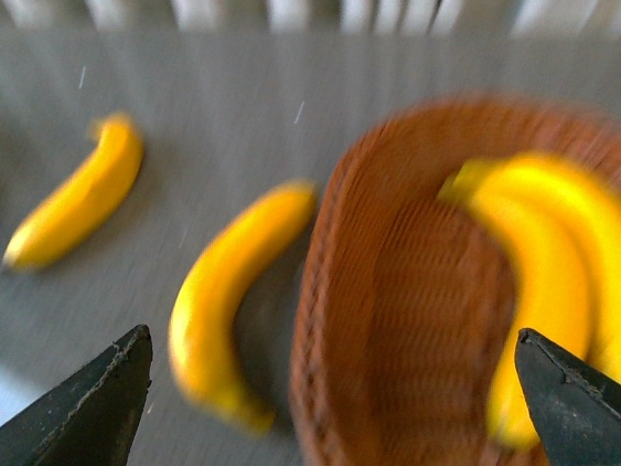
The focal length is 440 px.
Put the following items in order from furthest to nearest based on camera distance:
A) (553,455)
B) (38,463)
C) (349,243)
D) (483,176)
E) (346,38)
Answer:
(346,38)
(483,176)
(349,243)
(553,455)
(38,463)

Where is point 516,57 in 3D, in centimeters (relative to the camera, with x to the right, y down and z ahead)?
(24.7, -21.0, 53.4)

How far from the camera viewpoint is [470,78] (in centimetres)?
50.9

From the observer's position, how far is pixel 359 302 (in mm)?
287

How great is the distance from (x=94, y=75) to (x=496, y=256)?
52.5 centimetres

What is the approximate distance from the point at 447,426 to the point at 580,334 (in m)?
0.089

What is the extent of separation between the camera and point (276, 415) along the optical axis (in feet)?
0.891

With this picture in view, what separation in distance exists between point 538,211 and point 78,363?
336 millimetres

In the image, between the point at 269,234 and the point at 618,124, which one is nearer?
the point at 269,234

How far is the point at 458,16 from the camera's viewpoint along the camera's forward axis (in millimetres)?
556

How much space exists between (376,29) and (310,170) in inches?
11.31

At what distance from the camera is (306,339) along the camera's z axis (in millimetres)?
234

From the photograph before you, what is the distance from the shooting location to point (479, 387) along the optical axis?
0.866 feet

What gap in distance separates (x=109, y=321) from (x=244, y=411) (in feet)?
0.438

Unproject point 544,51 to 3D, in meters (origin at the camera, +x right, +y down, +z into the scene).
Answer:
(0.283, -0.220, 0.540)

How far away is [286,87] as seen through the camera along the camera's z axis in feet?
1.689

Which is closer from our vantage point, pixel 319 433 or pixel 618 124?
pixel 319 433

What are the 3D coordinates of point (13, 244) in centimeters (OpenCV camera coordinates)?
(-23.6, 0.9, 34.0)

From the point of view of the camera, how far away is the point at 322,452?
0.657ft

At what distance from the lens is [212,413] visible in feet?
0.903

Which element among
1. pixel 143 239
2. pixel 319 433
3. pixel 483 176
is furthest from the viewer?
pixel 143 239

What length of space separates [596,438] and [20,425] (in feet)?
0.313

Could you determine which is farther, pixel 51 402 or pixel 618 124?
pixel 618 124
